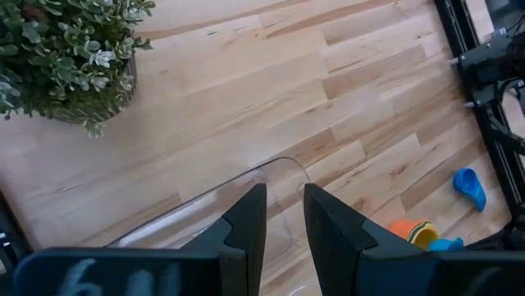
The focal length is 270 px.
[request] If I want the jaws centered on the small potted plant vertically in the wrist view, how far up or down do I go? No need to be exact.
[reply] I'd say 0.06 metres up.
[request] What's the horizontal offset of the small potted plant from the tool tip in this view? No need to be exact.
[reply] Just about 0.14 metres left.
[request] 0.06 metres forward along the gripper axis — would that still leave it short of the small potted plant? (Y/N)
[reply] Y
